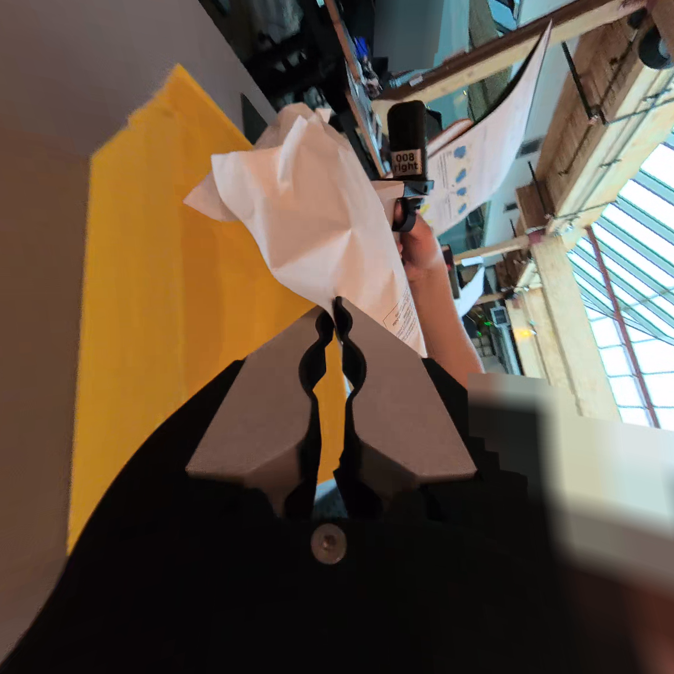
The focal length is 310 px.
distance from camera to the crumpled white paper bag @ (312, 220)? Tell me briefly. The camera is 12.4 centimetres from the crumpled white paper bag @ (312, 220).
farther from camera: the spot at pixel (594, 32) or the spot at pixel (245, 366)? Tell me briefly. It's the spot at pixel (594, 32).
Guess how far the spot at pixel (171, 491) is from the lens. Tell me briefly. 6.2 centimetres from the camera.
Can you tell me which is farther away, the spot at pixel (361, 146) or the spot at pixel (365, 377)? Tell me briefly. I'd go with the spot at pixel (361, 146).
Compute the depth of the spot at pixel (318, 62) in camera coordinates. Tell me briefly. Roughly 175.8 centimetres from the viewpoint.
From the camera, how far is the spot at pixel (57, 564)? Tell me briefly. 16.9 centimetres or so.
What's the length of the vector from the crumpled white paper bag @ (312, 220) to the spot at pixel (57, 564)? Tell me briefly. I get 22.5 centimetres.
